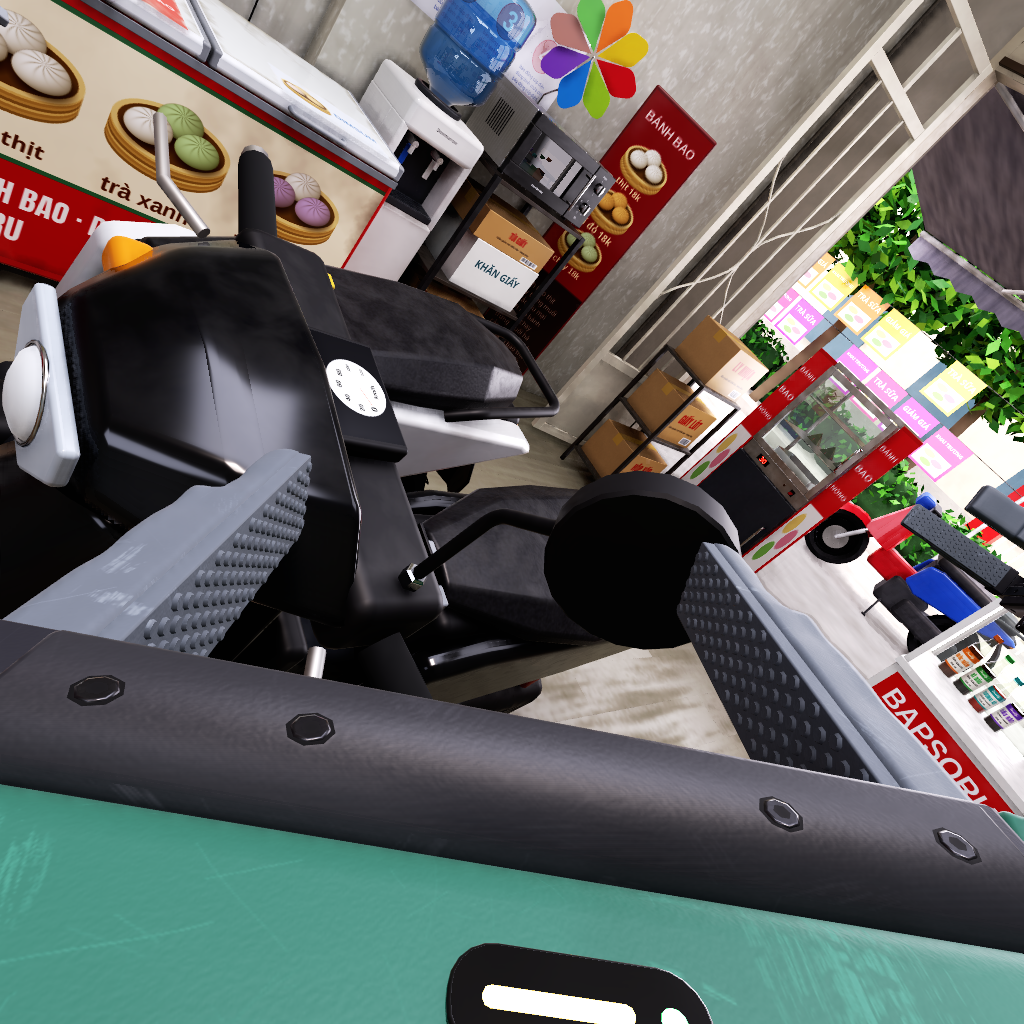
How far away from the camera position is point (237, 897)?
0.047m

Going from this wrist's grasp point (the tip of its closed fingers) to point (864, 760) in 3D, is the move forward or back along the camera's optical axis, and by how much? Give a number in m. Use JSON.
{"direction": "back", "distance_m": 0.082}

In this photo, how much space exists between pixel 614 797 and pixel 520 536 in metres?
0.944

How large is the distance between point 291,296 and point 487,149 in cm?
221.2

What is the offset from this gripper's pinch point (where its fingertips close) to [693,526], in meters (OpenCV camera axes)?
(0.092, 0.000, 0.134)

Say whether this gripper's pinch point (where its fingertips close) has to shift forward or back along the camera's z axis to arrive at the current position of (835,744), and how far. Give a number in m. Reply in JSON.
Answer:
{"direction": "back", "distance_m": 0.076}

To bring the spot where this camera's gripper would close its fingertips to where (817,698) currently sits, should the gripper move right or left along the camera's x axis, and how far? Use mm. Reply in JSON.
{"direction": "right", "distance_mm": 58}

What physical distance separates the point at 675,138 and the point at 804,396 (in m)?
1.527

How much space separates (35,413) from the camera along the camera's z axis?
0.378m

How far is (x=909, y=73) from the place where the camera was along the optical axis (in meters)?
3.070

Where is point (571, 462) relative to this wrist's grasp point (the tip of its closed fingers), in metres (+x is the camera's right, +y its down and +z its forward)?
(0.329, -0.278, 3.387)

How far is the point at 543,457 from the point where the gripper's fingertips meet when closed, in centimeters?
319.6

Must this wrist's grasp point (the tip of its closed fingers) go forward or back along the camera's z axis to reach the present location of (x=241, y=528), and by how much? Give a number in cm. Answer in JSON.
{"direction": "back", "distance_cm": 5.6}

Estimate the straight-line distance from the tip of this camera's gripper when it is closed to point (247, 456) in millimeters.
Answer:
266

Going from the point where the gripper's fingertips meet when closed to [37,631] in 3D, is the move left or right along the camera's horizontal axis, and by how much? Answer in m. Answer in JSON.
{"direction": "left", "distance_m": 0.058}

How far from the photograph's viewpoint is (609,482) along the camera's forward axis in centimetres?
33.4

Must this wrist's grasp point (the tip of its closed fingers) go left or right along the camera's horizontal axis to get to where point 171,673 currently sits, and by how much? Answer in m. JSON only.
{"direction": "left", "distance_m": 0.033}

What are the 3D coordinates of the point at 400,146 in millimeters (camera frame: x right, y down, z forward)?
(-381, -1249, 2229)

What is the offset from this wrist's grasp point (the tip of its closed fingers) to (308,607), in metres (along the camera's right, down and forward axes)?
(-0.128, 0.054, 0.233)

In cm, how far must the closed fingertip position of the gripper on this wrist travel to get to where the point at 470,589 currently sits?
73.8
